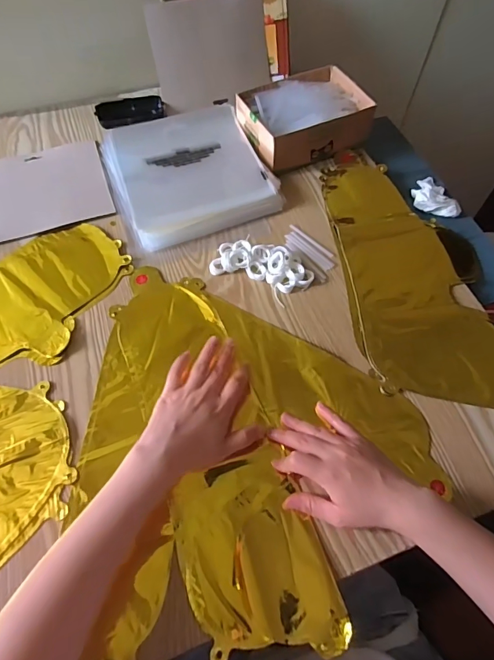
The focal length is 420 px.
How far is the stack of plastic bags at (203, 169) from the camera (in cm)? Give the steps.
Endpoints: (116, 197), (254, 151)
Real span ≈ 22.1 cm
Span in the image = sqrt((254 - 116)^2 + (197 - 151)^2) = 145 px
Depth = focal length * real span / span in the image = 420 * 22.1 / 145 = 64.0 cm
